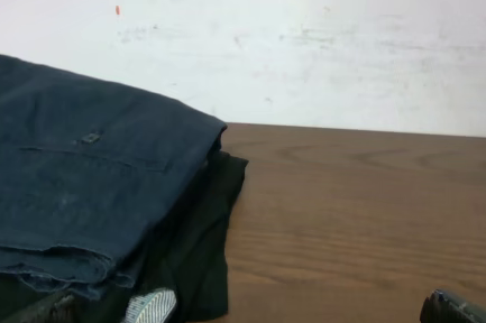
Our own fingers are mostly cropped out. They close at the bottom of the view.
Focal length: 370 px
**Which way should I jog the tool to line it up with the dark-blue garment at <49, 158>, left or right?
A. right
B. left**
B

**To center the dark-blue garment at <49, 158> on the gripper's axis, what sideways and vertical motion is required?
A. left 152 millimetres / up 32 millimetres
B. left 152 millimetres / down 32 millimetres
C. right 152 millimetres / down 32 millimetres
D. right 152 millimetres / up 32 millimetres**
B

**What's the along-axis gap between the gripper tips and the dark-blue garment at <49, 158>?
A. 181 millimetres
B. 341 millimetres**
A

